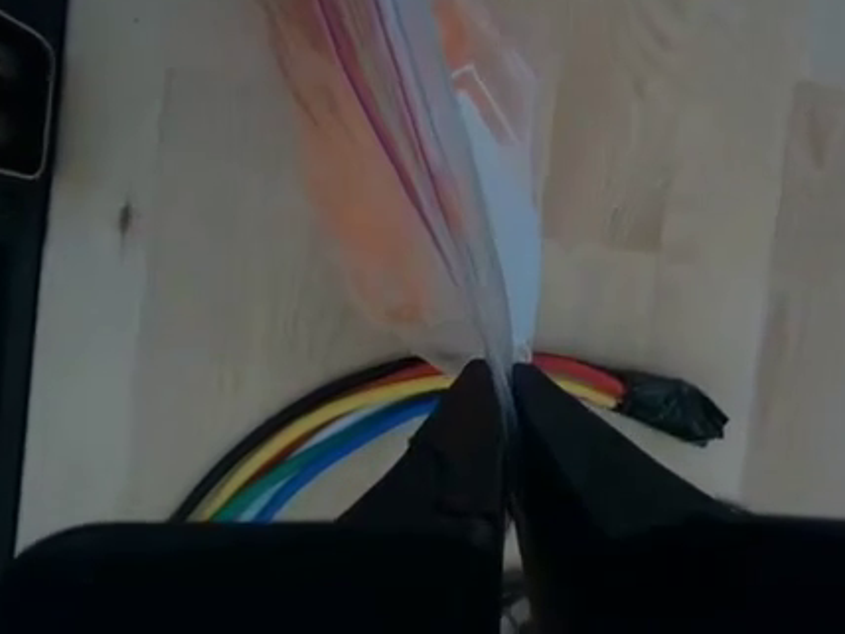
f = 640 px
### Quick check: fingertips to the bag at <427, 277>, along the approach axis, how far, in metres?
0.105

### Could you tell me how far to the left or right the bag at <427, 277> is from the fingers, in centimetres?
left 1.2

